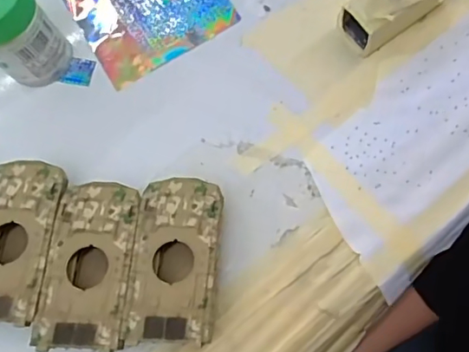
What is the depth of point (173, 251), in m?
0.300
